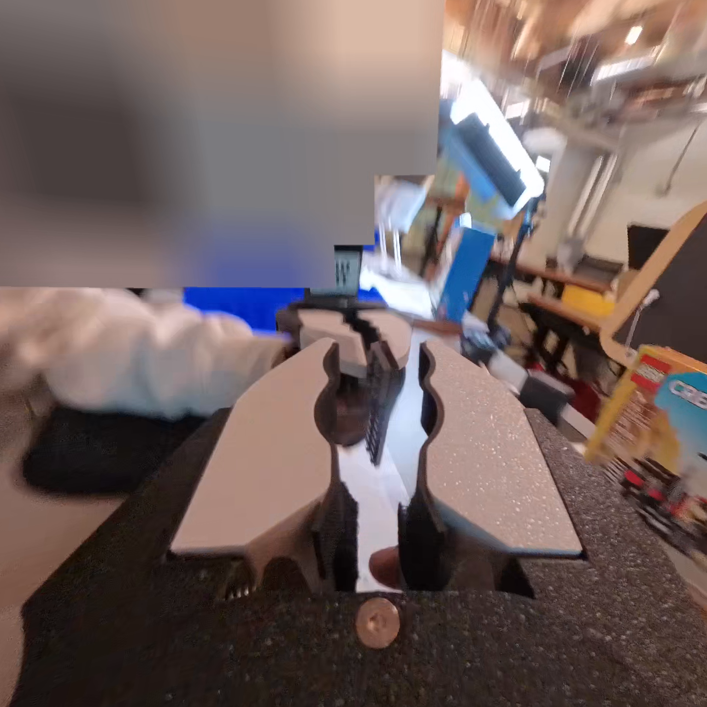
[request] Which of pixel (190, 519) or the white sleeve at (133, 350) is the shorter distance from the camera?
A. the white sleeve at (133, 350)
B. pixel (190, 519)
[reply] B
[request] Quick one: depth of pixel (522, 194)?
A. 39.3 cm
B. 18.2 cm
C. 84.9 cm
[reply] C
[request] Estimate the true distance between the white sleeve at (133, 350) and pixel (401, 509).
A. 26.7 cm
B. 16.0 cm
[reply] A
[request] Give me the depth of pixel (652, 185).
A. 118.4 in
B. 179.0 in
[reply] B
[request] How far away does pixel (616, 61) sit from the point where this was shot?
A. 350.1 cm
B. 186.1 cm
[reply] A
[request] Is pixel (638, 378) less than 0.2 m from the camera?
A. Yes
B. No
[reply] B
